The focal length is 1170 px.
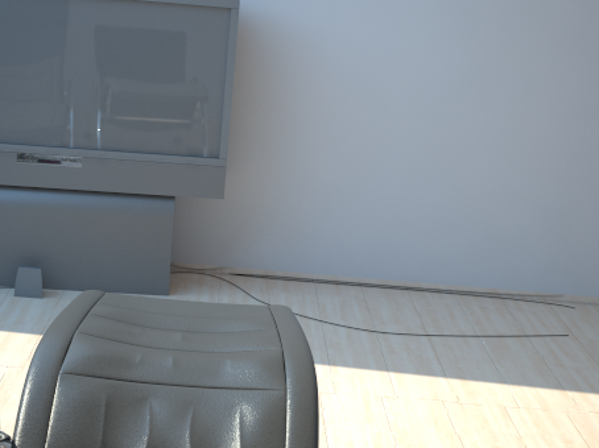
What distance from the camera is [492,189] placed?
20.2ft

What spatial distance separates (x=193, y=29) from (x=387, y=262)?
1.65 meters

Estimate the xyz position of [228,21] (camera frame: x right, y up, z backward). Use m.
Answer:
(-0.33, 0.95, -5.51)

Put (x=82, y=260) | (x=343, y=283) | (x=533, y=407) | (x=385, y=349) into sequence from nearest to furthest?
(x=533, y=407) → (x=385, y=349) → (x=82, y=260) → (x=343, y=283)

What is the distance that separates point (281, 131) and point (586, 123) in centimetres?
157

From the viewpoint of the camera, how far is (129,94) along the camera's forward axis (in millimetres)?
5534

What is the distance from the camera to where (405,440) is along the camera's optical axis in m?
4.29

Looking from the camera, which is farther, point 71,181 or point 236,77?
point 236,77

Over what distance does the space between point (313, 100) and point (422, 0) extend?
2.43 feet

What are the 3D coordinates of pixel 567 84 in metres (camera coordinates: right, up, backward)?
(1.37, 0.71, -6.05)

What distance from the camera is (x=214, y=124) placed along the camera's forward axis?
5617 millimetres

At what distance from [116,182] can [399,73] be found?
1.55 metres

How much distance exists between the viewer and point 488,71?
6019 mm

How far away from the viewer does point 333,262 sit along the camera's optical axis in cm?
622

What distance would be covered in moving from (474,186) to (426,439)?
6.99 feet

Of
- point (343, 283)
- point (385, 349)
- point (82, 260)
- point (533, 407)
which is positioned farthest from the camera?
point (343, 283)

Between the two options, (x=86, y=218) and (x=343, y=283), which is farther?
(x=343, y=283)

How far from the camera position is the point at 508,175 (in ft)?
20.2

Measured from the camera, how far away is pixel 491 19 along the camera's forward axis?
234 inches

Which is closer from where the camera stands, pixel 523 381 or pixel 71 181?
pixel 523 381

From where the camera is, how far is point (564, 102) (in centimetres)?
607

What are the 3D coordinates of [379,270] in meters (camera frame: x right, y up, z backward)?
(0.42, -0.25, -6.24)

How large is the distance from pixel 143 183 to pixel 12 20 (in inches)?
38.1
